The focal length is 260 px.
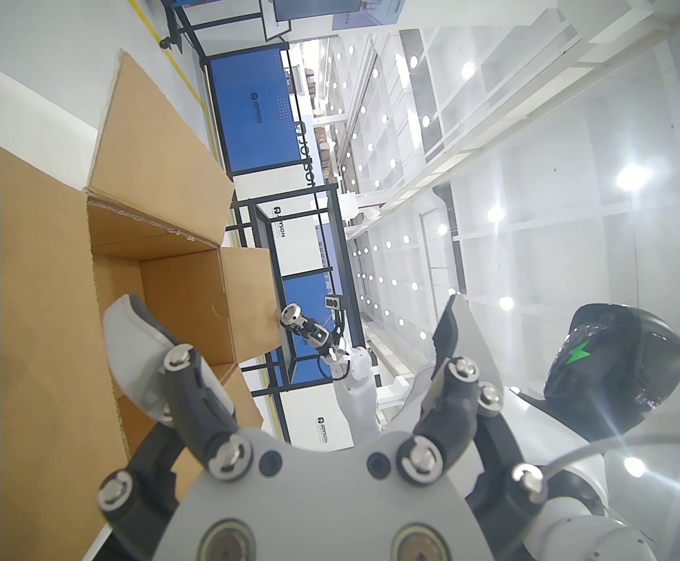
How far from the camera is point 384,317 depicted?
7.14 metres

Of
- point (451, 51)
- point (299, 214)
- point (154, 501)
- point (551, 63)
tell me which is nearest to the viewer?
point (154, 501)

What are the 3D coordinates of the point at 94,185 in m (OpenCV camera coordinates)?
(-0.183, -0.079, 0.191)

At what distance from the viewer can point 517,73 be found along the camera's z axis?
3.38 meters

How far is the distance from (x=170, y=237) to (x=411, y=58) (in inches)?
234.06

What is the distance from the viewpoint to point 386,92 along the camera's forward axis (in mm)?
5137

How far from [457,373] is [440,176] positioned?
602.8 cm

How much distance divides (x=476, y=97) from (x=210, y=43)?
404.2 cm

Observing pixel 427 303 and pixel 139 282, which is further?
pixel 427 303

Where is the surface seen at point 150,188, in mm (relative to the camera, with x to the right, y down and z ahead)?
(-180, -99, 256)

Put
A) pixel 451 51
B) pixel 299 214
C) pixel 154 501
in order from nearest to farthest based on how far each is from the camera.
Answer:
pixel 154 501 < pixel 299 214 < pixel 451 51

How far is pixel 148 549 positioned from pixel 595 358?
63.8 centimetres

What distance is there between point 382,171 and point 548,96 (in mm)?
3350

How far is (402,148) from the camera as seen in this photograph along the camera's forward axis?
5404 mm

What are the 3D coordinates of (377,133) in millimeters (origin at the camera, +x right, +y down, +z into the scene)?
(1254, -3617, 5982)

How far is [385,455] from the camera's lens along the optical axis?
0.196 feet

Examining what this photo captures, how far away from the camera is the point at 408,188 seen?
17.582ft

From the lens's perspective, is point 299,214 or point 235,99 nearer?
point 299,214

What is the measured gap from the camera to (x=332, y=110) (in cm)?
576.8

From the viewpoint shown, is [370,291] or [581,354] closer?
[581,354]

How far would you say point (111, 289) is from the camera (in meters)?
0.39

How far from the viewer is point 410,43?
416.3 cm

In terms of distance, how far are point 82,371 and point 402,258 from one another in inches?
263.73
